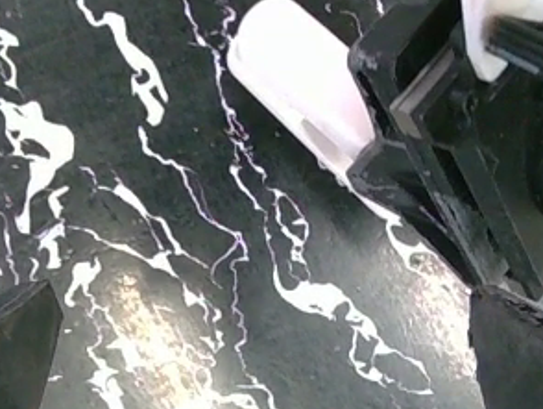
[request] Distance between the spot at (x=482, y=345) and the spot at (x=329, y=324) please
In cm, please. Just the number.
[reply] 18.5
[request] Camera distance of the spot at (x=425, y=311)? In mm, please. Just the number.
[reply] 325
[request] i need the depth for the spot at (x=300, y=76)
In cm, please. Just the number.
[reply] 27.5
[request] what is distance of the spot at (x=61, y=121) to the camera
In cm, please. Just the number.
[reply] 31.4
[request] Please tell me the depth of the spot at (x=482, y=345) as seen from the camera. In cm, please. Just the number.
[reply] 14.0
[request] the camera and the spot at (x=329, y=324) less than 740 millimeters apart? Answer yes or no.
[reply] Yes
